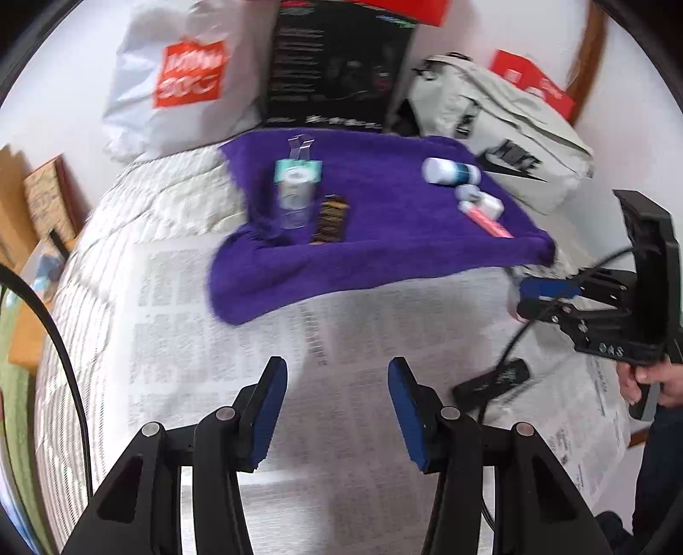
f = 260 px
**From where this photo was taken, how far away is the point at x=385, y=258?
a) 13cm
b) 18cm**
b) 18cm

**Are the camera and the point at x=168, y=258 separated by more than 10cm?
a) Yes
b) No**
a) Yes

**From the camera's point of view, is the point at x=540, y=356 more than 34cm away?
a) Yes
b) No**
b) No

**Looking at this photo, what's the depth of the point at x=205, y=258?
a) 10cm
b) 19cm**
b) 19cm

**camera distance: the point at x=222, y=181 less than the point at x=308, y=327?
a) No
b) Yes**
a) No

